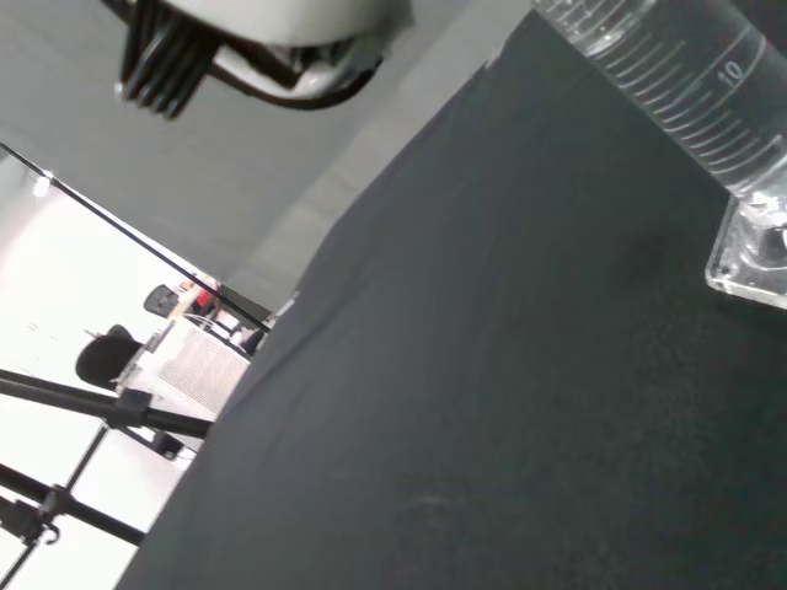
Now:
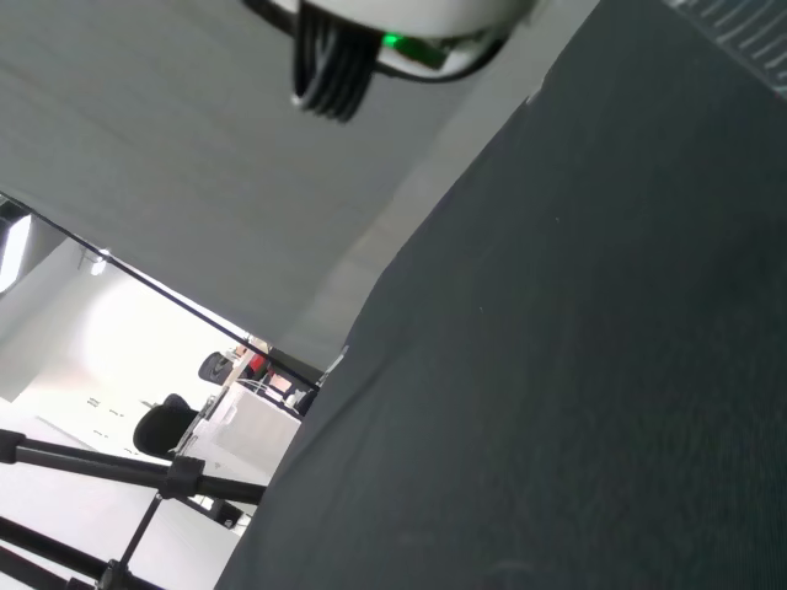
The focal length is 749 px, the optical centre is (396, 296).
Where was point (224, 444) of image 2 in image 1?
[168, 377]
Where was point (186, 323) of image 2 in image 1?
[132, 254]
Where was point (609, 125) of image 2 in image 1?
[556, 106]
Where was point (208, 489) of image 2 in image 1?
[154, 422]
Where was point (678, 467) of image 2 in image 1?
[571, 425]
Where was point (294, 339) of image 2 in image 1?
[244, 278]
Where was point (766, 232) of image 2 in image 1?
[667, 230]
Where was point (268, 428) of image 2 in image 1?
[214, 364]
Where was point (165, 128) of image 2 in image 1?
[120, 53]
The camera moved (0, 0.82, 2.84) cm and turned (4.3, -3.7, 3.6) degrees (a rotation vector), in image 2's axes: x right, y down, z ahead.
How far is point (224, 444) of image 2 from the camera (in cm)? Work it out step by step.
Same point in image 1: (168, 377)
Lens distortion: small
Without the rotation = (168, 377) rotated by (-4.3, 3.7, -3.6) degrees = (225, 445)
Parallax in x = 225 - 224 = 1 px, too small to triangulate
Depth: about 225.8 cm
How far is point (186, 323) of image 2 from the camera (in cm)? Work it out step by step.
Same point in image 1: (132, 254)
Lens distortion: small
Without the rotation = (132, 254) rotated by (-4.3, 3.7, -3.6) degrees = (185, 325)
Parallax in y = 325 - 323 = 2 px, too small to triangulate
Depth: about 585.2 cm
